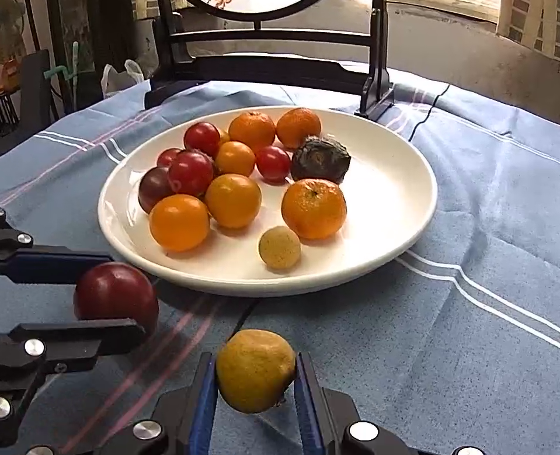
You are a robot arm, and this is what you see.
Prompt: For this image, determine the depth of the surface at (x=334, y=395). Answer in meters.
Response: It's 0.094 meters away.

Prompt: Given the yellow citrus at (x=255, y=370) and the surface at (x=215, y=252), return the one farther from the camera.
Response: The surface at (x=215, y=252) is further.

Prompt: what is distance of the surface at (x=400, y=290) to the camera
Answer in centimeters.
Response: Maybe 20.9 centimeters.

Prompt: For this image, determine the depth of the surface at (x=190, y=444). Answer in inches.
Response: Roughly 2.7 inches from the viewpoint.

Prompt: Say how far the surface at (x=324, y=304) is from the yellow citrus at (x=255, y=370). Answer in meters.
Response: ~0.102 meters

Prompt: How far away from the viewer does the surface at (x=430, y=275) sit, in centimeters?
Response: Looks like 21.7 centimeters.

